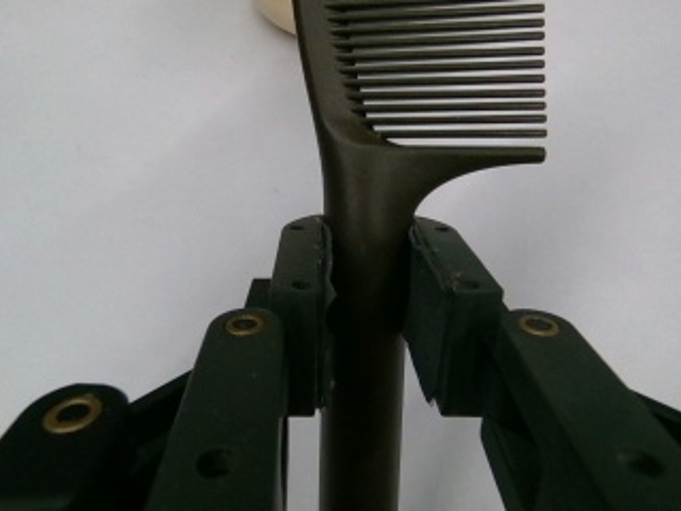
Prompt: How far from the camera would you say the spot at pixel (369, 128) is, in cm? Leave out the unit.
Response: 9.6

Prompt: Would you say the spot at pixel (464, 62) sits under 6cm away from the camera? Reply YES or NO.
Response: NO

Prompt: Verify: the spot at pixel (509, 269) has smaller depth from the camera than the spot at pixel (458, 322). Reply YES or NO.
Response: NO

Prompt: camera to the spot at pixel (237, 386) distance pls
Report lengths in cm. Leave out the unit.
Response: 5.9

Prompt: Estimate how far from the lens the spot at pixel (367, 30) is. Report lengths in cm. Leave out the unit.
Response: 9.7

